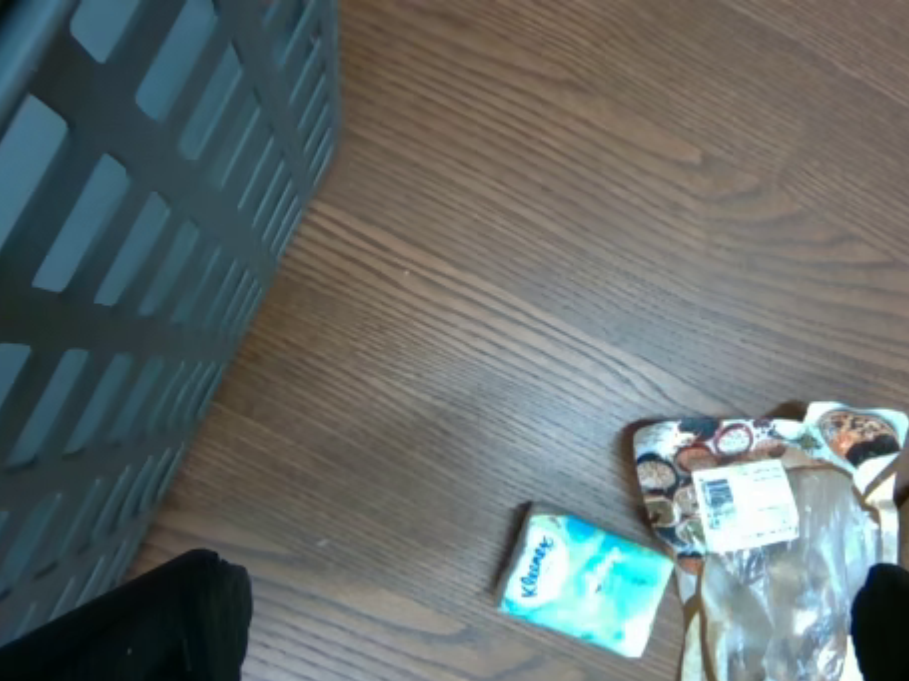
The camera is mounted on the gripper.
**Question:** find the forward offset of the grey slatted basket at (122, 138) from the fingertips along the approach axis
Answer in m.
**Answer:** 0.064

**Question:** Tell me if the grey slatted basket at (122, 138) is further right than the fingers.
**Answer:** no

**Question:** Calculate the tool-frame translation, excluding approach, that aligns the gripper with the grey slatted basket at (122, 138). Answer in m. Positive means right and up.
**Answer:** -0.083, 0.056

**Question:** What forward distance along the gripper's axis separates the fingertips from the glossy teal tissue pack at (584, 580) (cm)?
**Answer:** 16.1

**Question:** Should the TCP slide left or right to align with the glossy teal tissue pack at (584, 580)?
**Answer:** right

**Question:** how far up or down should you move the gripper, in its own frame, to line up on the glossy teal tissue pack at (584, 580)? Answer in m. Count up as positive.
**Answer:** -0.157

